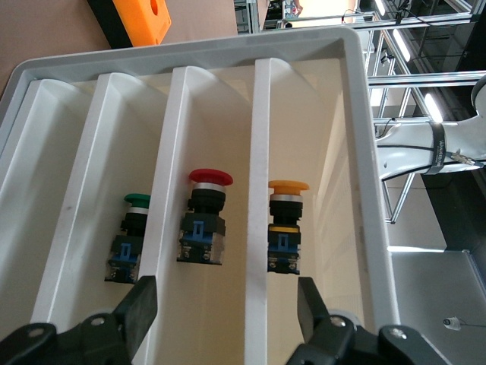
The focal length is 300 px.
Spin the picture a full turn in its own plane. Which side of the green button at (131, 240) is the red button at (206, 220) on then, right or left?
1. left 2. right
2. right
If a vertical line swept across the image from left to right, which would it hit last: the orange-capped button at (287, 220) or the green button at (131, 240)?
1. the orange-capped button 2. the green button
1. the orange-capped button
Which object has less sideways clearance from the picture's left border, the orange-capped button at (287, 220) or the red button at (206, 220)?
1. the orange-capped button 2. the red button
2. the red button
